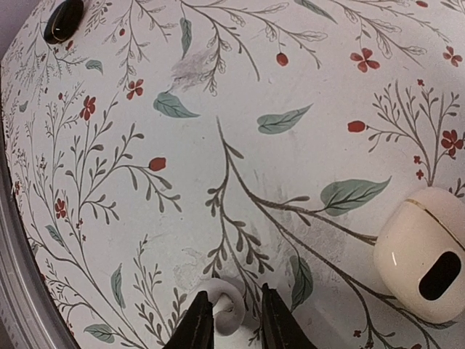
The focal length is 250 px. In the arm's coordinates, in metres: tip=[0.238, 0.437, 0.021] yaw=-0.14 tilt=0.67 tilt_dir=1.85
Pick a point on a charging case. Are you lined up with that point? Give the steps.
Charging case: pixel (418, 247)
Where the gripper would land if it went straight down: (244, 291)
Gap right in the picture ~ 0.070 m
Gap up in the picture ~ 0.020 m
Picture right, in the arm's axes = (cos(yaw), sin(yaw)) = (cos(-0.14), sin(-0.14)) = (0.990, -0.140)
Picture up, in the arm's axes = (-sin(yaw), cos(yaw)) = (0.140, 0.990)
Move = gap right * picture right + gap up * picture up = 0.070 * (0.990, -0.140) + 0.020 * (0.140, 0.990) = (0.072, 0.010) m
New position = tip + move = (0.238, 0.437) + (0.072, 0.010) = (0.310, 0.447) m
Length of the move = sqrt(0.072**2 + 0.010**2) = 0.073 m
Lined up (within 0.02 m)? 0.073 >= 0.02, so no
